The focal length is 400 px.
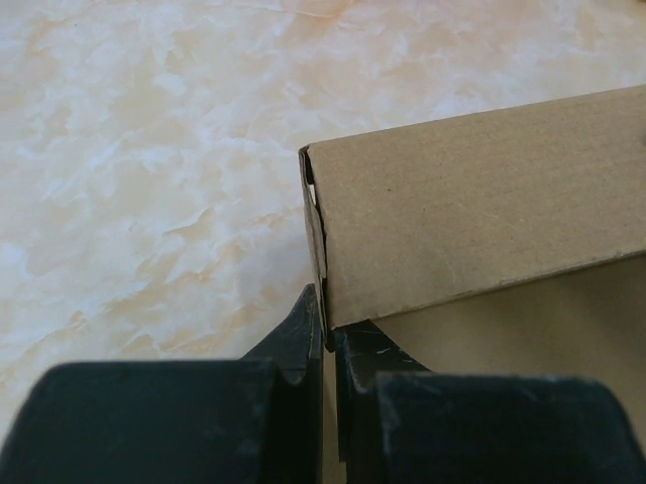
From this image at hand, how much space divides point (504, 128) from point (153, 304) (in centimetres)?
16.9

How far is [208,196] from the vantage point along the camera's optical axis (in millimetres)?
215

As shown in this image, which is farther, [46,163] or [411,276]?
[46,163]

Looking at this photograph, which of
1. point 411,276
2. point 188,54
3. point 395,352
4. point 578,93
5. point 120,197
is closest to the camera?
point 395,352

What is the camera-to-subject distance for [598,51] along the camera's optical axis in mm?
254

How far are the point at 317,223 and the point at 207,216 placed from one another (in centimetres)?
11.0

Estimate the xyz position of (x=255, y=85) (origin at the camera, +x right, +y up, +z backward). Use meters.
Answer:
(-0.046, 0.100, -0.249)

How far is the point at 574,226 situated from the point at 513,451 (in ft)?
0.34

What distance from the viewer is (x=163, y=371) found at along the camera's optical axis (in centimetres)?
3.4

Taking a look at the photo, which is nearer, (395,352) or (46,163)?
(395,352)

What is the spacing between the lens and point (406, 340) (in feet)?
0.58

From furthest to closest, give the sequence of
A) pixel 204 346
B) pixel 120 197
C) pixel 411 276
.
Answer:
pixel 120 197 > pixel 204 346 > pixel 411 276

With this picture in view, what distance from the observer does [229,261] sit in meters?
0.20

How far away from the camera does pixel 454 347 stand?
0.17 metres

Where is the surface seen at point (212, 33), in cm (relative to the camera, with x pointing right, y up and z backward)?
(-8.0, 14.4, -27.0)

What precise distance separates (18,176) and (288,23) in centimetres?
19.5

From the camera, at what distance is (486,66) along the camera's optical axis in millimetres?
251

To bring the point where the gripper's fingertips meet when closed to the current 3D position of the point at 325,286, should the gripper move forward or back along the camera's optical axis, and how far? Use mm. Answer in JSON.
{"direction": "back", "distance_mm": 40}

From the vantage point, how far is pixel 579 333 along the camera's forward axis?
0.584 ft

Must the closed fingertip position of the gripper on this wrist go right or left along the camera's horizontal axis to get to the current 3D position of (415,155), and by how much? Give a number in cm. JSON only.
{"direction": "right", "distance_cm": 2.7}

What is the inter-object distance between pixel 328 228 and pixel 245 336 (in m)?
0.09

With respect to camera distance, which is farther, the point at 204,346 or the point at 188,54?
the point at 188,54

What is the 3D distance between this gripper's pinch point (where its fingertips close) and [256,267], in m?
0.06

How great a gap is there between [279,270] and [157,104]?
138 mm

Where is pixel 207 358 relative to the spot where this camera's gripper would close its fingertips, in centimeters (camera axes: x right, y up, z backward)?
(-5.8, -3.5, -3.6)

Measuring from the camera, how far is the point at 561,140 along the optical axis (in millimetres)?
128

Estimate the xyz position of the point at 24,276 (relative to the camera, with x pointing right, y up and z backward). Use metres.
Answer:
(-0.154, -0.017, -0.198)
